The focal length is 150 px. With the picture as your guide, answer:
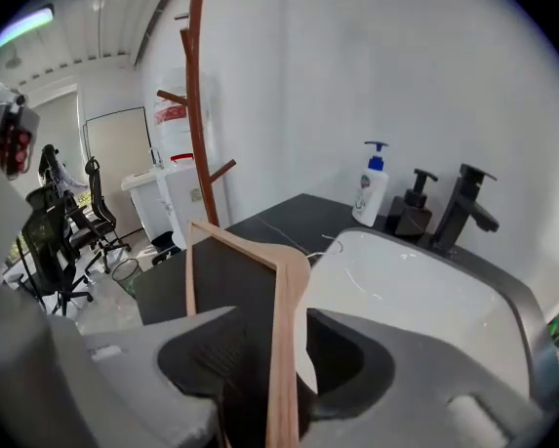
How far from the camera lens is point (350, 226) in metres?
0.295

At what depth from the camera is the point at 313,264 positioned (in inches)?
7.80

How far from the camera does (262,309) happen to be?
0.443 feet

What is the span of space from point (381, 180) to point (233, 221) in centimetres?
76.4

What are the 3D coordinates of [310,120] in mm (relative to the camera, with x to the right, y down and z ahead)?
(88, -289, 366)

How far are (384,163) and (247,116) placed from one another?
491mm

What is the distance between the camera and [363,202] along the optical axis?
0.925ft

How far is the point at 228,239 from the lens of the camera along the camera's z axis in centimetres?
22.9

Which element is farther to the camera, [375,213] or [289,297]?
[375,213]

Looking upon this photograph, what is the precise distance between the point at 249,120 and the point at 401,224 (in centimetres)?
58.2

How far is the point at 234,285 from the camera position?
0.161 m

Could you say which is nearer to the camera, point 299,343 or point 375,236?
point 299,343

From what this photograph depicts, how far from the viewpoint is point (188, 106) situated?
271 millimetres

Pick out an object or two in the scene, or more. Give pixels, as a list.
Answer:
- black faucet (458, 218)
- hanger (279, 314)

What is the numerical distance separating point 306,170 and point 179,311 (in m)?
0.452

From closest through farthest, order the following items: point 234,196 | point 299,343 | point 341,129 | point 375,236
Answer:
point 299,343
point 375,236
point 341,129
point 234,196

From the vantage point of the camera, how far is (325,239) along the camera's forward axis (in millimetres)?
257

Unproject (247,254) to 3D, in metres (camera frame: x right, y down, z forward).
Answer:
(-0.047, 0.044, 0.208)
